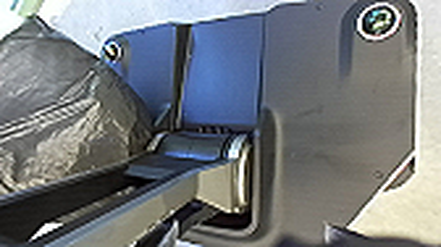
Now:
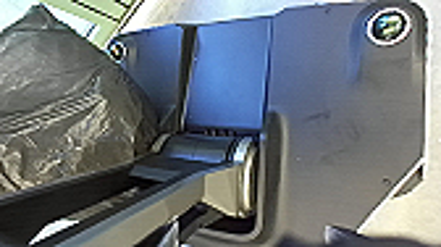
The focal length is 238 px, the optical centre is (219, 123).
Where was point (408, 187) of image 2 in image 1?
[400, 180]
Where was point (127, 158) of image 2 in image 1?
[121, 159]
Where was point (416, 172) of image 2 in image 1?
[408, 164]
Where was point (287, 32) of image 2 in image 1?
[279, 29]
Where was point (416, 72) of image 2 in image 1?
[406, 64]
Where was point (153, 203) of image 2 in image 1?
[146, 201]
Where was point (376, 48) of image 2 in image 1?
[366, 43]
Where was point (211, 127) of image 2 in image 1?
[206, 124]
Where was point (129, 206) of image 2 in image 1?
[124, 203]
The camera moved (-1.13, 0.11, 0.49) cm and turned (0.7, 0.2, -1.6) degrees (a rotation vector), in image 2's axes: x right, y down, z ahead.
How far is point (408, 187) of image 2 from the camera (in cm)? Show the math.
In image 1: (400, 180)
Lens distortion: small
With the camera's turn undone = (400, 180) rotated by (-0.7, -0.2, 1.6) degrees = (398, 188)
Disparity in x = 398 − 408 = -10 px
Pixels from centre = 398 − 219 = 179 px
Depth = (focal length × move right − pixels from centre × move ahead) ÷ disparity = (238 × (-1.13) − 179 × 0.49) ÷ (-10) = (-268.94 − 87.71) ÷ (-10) = -356.65 ÷ (-10) = 35.7 cm
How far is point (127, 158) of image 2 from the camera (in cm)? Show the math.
In image 1: (121, 159)
Lens distortion: small
With the camera's turn undone = (121, 159) rotated by (-0.7, -0.2, 1.6) degrees = (119, 159)
Disparity in x = 119 − 127 = -8 px, too small to triangulate
Depth by eye ≈ 33.9 cm
